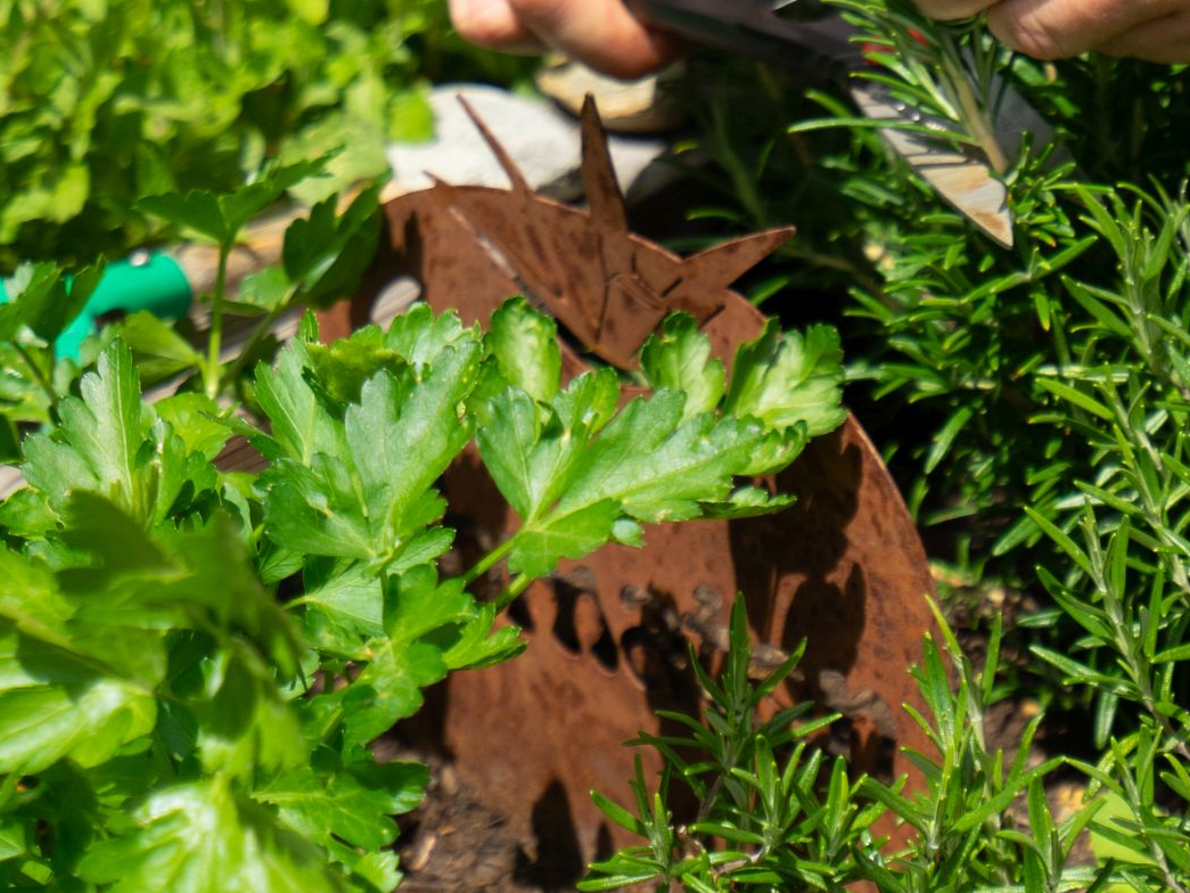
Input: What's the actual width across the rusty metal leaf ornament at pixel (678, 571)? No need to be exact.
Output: ~115 mm
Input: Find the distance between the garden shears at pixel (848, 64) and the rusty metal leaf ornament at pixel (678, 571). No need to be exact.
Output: ~108 mm
